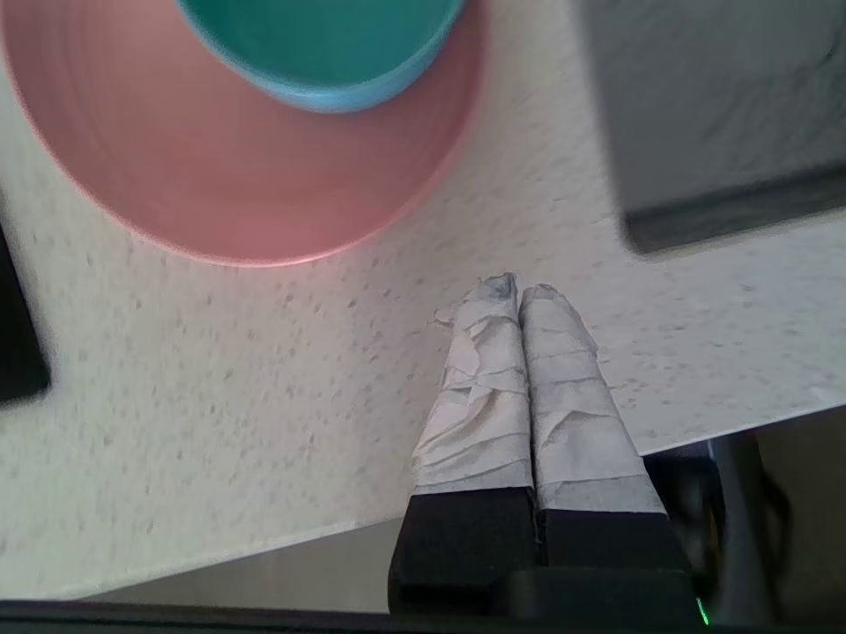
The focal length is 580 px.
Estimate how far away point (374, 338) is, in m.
0.29
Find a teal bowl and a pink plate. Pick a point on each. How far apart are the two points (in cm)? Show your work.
Teal bowl: at (332, 54), depth ~ 26.0 cm
Pink plate: at (254, 181), depth ~ 27.4 cm
Difference in the image plane ~ 6.8 cm
Depth difference = 27.4 - 26.0 = 1.4 cm
Total distance = sqrt(difference in the image plane**2 + depth difference**2) = sqrt(6.8**2 + 1.4**2) = 6.9 cm
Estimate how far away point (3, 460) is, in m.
0.29
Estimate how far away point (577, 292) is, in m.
0.30
